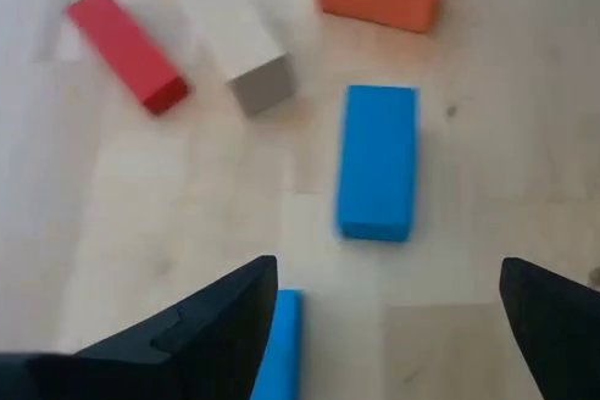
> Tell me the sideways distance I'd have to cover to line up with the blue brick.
0.2 centimeters left.
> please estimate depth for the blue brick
14.7 centimeters.
